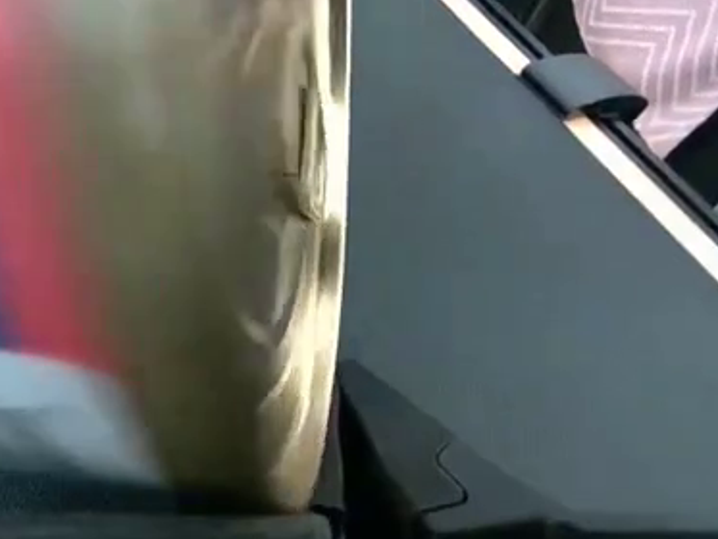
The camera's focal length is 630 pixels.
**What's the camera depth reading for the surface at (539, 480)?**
11.7 centimetres

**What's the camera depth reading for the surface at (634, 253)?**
18.5 centimetres

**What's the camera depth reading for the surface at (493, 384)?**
12.8 centimetres

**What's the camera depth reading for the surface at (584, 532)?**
3.7 centimetres

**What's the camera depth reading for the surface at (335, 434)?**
8.3 centimetres

